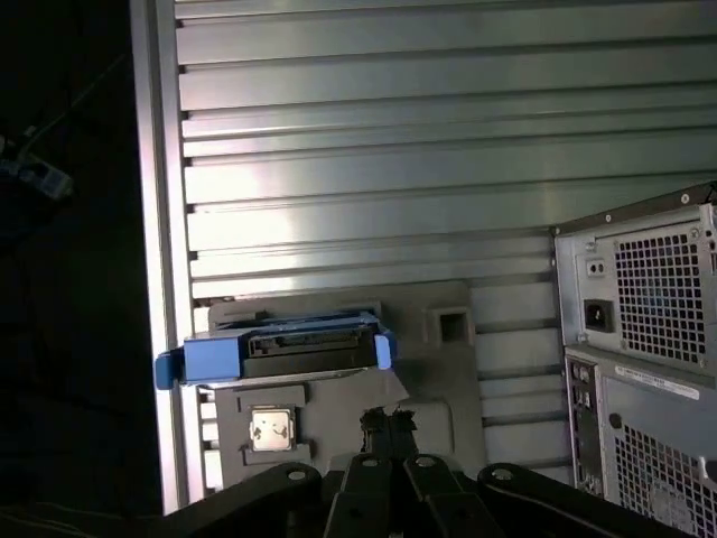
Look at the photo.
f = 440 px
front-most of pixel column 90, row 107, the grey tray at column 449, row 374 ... grey tray at column 449, row 374
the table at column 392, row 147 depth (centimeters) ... 38
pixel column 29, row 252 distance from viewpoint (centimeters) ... 114
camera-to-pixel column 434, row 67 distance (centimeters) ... 38
